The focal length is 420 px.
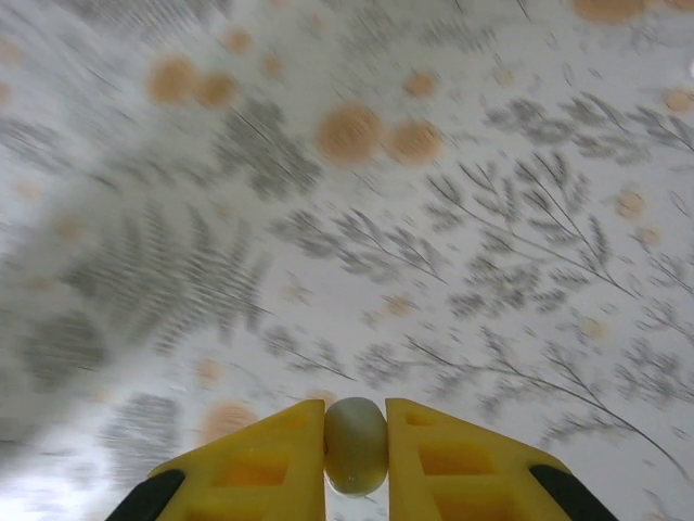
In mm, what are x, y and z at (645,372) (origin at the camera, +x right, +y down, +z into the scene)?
(141, 54, 200)

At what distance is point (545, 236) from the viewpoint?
0.224m

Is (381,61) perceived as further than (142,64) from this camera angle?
No

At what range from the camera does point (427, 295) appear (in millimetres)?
232

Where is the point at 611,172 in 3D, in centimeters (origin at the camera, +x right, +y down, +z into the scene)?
(13.8, -4.7, 22.2)

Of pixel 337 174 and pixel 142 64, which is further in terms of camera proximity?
pixel 142 64

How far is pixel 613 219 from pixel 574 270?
0.034m

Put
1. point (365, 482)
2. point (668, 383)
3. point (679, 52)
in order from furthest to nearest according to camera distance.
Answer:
1. point (679, 52)
2. point (668, 383)
3. point (365, 482)

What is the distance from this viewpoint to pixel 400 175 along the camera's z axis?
9.85 inches

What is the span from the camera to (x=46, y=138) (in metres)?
0.327

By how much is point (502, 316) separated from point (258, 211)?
0.158 meters

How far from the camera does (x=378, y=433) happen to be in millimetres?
87

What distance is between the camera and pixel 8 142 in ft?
1.102

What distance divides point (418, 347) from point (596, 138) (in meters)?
0.149

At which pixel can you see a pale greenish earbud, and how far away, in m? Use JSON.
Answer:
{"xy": [356, 447], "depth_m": 0.086}

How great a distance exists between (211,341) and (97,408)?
91 millimetres

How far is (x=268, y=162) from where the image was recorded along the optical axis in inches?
10.78

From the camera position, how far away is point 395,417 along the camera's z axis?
8.1 cm
